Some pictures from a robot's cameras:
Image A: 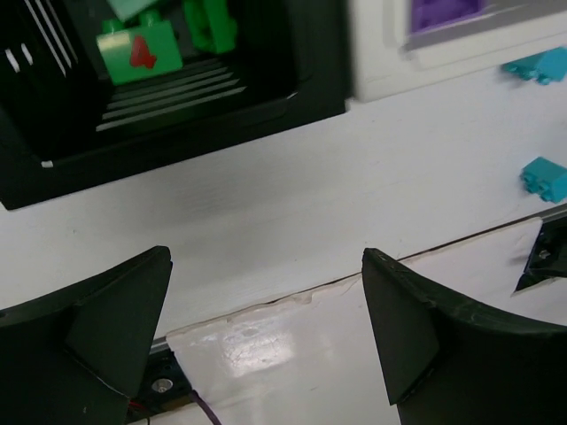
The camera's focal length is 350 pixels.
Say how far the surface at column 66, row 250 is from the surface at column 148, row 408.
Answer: 21.9 centimetres
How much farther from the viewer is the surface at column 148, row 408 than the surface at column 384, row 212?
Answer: 5.7 centimetres
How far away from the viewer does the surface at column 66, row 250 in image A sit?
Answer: 25.3 centimetres
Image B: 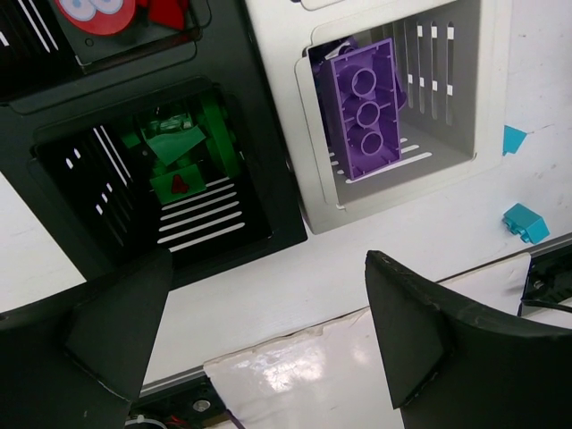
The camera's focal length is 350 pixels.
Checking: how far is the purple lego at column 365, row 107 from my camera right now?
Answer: 17.9 centimetres
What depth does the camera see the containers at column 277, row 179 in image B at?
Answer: 15.9 centimetres
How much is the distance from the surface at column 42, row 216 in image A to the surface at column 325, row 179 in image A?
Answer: 20.6 centimetres
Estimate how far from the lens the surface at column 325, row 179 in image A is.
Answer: 27.9 centimetres
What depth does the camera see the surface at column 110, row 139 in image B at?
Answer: 21.7 centimetres
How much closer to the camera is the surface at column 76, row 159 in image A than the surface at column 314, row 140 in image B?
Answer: 5.6 centimetres
